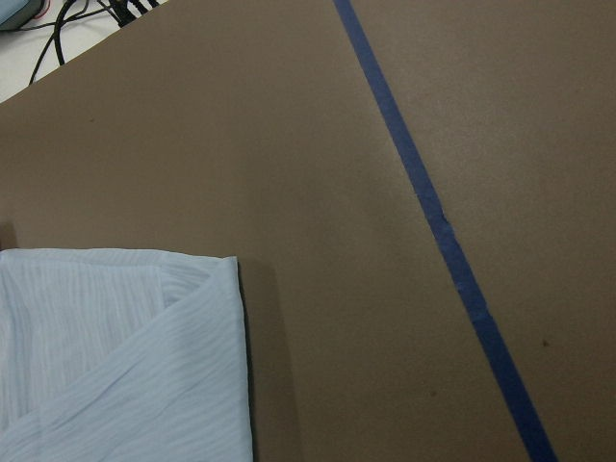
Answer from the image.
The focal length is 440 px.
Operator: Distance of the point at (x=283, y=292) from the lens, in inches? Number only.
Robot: 10.0
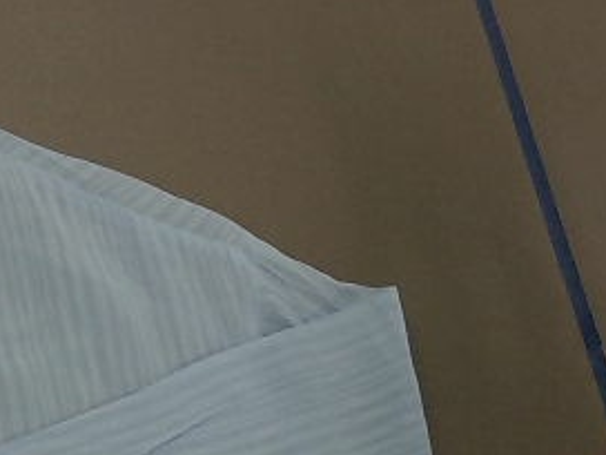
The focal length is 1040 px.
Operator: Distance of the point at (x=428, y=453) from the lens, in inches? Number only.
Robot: 13.9
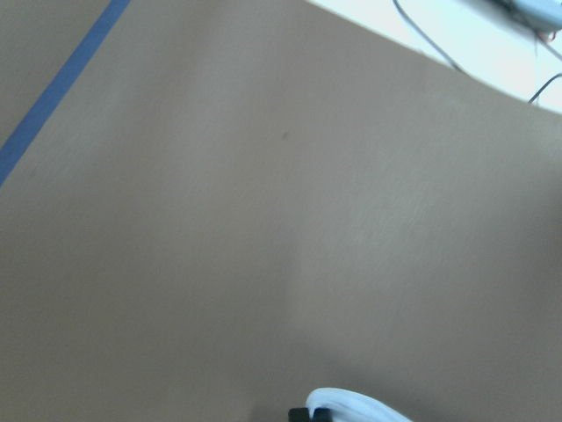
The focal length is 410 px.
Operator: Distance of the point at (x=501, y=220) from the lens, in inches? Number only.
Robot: 10.2
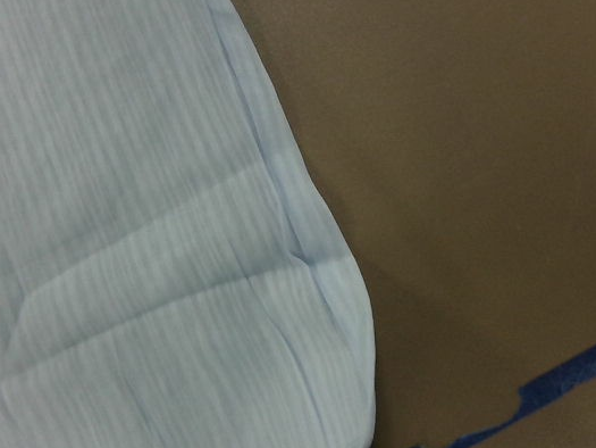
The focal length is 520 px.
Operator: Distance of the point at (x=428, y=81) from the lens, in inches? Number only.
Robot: 8.4
